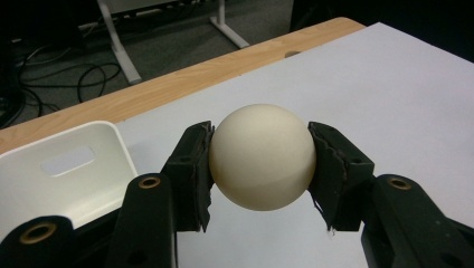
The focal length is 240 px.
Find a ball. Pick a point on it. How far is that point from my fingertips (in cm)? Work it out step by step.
Where the fingertips would meet: pixel (259, 148), depth ≈ 11.2 cm
Ball: pixel (262, 151), depth ≈ 8.4 cm
Ahead = object depth - fingertip depth = 8.4 - 11.2 = -2.8 cm
Right of the fingertips ≈ -0.2 cm
Down from the fingertips ≈ -0.1 cm
Straight-line distance = sqrt(ahead^2 + right^2 + down^2) = sqrt((-2.8)^2 + (-0.2)^2 + (-0.1)^2) = 2.8 cm
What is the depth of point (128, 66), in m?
1.429
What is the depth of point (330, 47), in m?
0.485
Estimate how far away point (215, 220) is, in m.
0.250
